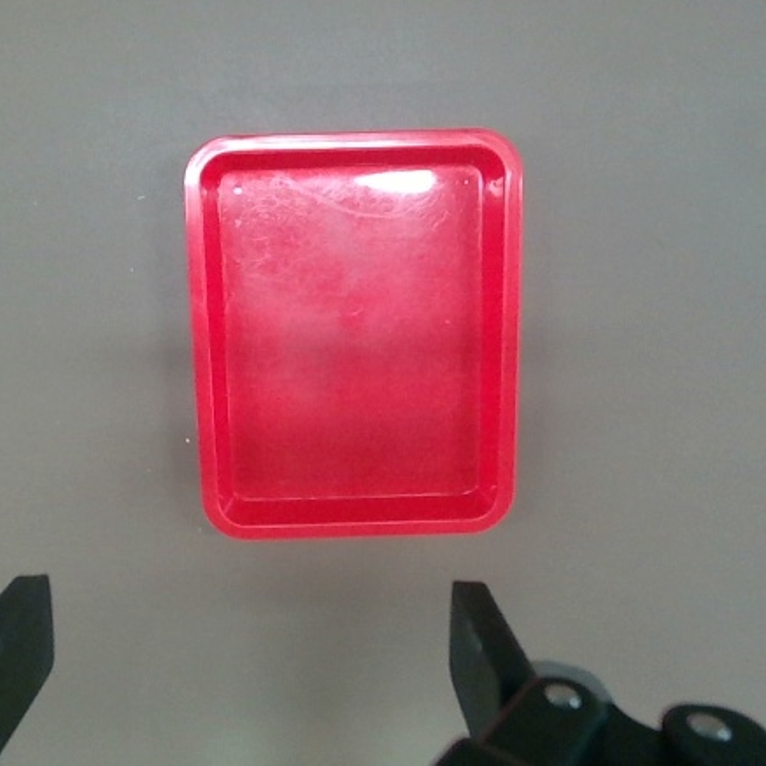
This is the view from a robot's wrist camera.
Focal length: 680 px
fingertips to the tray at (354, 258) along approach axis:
41.5 cm
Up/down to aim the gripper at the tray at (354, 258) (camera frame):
up
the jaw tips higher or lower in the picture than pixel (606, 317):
lower
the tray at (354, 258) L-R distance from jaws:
5.9 cm right
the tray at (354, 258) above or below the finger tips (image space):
above
